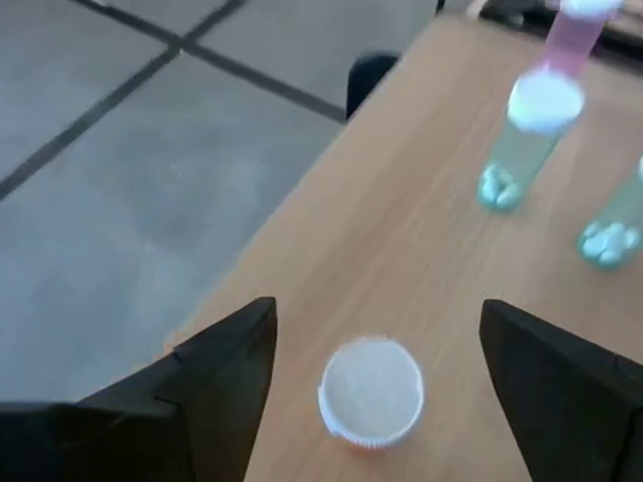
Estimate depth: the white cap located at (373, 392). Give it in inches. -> About 4 inches.
